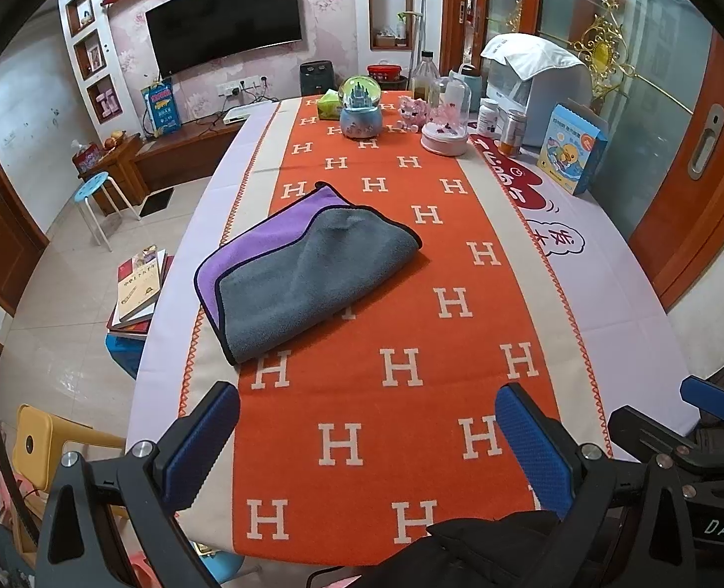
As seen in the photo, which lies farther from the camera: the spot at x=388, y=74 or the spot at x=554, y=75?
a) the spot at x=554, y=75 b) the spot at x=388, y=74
b
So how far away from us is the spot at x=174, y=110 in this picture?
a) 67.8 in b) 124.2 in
a
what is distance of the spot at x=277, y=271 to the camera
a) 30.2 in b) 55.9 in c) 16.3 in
c
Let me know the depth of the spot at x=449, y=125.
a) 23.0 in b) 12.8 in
a
